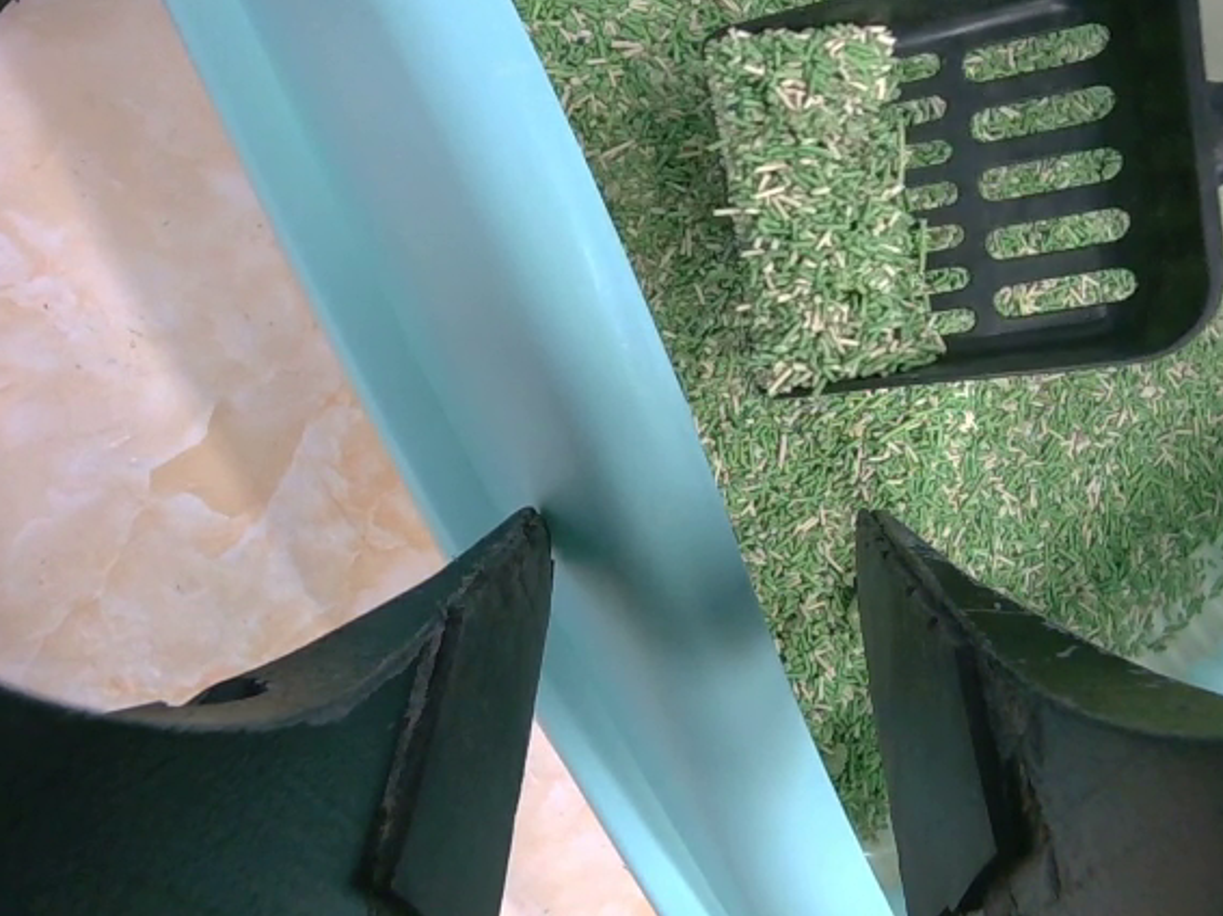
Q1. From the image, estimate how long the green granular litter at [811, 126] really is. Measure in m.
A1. about 0.086 metres

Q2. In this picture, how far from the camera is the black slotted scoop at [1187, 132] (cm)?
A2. about 18.9 centimetres

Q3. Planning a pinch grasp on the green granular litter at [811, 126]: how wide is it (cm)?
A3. about 4.5 centimetres

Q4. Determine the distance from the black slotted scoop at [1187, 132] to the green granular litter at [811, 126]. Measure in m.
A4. about 0.085 metres

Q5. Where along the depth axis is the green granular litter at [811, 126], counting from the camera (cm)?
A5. about 20.8 centimetres

